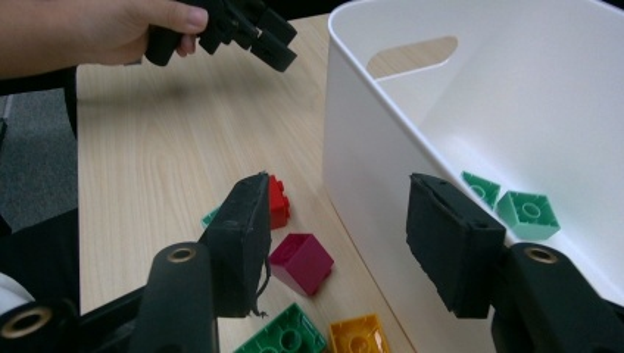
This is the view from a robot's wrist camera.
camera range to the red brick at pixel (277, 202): 24.0 cm
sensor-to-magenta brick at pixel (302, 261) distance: 21.5 cm
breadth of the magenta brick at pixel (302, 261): 4.3 cm
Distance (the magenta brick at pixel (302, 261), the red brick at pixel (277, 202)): 4.9 cm
